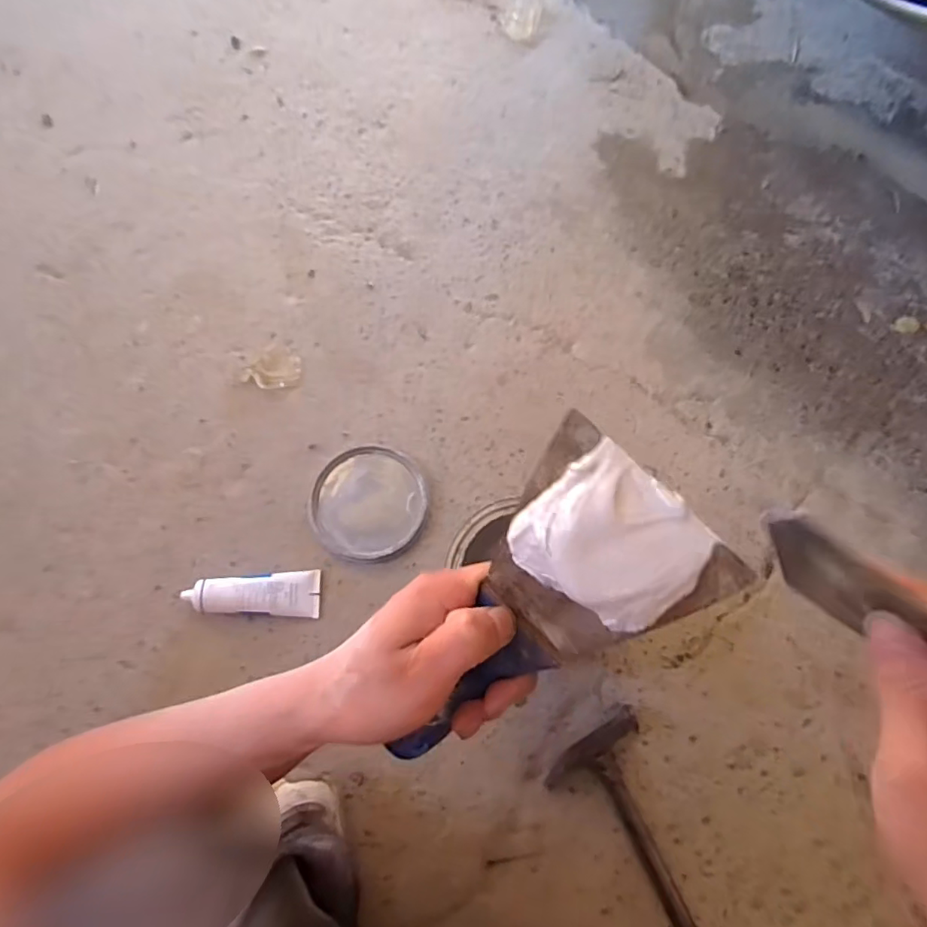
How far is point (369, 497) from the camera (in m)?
0.698
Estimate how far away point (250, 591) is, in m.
0.642
